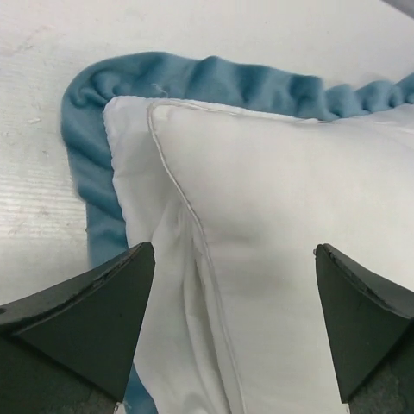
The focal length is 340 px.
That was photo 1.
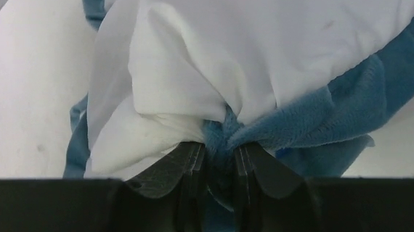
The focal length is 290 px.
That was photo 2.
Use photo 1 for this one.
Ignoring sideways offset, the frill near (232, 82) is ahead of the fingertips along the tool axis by 23.9 cm.
